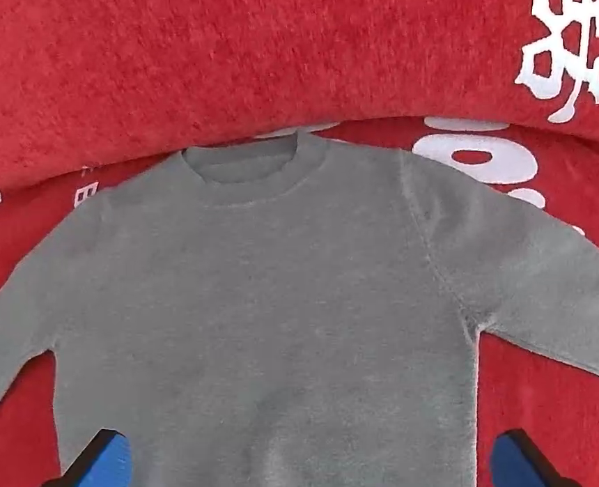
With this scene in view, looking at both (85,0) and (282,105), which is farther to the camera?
(282,105)

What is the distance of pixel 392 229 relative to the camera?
15.54 inches

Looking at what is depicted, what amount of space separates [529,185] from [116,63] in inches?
16.43

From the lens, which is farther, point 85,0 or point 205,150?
point 205,150

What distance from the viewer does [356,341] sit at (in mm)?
354

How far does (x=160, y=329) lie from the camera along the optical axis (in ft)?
1.257

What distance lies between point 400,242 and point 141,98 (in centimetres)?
27.6

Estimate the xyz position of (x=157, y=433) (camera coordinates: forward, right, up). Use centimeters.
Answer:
(34.1, -12.8, -16.4)

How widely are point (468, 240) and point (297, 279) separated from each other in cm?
16.2

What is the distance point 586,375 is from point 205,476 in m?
0.358

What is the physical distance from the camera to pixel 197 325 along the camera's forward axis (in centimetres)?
38.0

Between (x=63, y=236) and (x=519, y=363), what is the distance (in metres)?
0.500

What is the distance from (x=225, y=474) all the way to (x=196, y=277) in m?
0.182

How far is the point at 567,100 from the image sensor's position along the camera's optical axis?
0.352 m

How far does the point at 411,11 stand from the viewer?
299 mm

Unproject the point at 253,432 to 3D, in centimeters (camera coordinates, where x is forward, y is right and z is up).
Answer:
(33.0, -3.9, -15.5)

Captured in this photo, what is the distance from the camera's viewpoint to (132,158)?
482 millimetres

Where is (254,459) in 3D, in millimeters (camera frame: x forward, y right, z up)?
(320, -38, -175)

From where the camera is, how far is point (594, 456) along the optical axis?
28.9 centimetres

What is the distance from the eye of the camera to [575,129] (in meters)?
0.390
